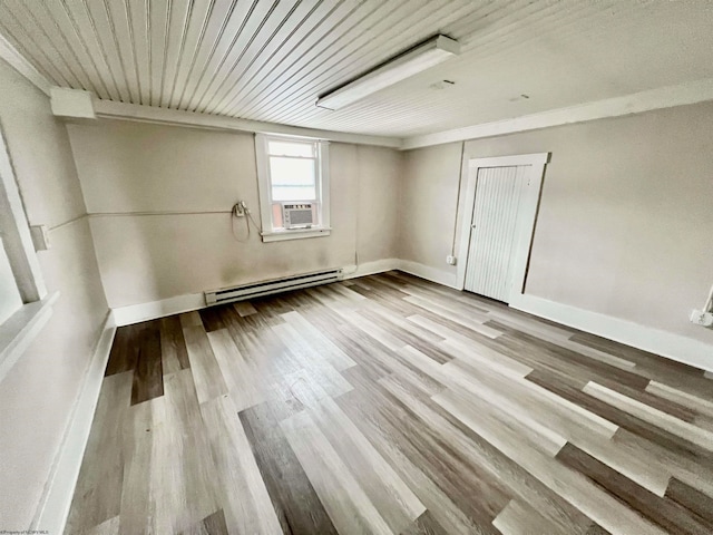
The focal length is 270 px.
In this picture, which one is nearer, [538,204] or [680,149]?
[680,149]

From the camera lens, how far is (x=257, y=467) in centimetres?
150

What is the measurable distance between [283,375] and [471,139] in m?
3.77

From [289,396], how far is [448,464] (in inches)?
44.8

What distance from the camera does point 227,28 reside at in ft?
4.70

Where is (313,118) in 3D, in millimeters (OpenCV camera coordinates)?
(-503, -1744, 3211)

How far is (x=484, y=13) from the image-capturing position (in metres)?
1.31

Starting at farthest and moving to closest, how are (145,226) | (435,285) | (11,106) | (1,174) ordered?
(435,285) > (145,226) > (11,106) > (1,174)

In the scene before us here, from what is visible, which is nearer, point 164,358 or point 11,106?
point 11,106

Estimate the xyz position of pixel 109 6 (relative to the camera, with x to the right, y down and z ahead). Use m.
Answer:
(-1.13, -1.20, 1.25)

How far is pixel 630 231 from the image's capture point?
103 inches

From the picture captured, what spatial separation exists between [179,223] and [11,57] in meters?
1.80

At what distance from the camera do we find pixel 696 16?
1290 millimetres

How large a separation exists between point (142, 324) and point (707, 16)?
480 centimetres

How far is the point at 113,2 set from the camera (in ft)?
4.05

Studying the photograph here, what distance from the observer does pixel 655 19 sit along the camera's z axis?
131cm

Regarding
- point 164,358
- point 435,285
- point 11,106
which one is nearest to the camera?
point 11,106

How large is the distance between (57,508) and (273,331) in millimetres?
1829

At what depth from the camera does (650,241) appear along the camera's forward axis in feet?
8.27

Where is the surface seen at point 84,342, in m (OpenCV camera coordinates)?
(-2.03, 0.56, 2.04)

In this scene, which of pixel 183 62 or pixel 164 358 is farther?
pixel 164 358

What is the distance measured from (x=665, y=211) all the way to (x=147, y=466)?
427 centimetres

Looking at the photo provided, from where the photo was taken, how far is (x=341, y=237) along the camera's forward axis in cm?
457
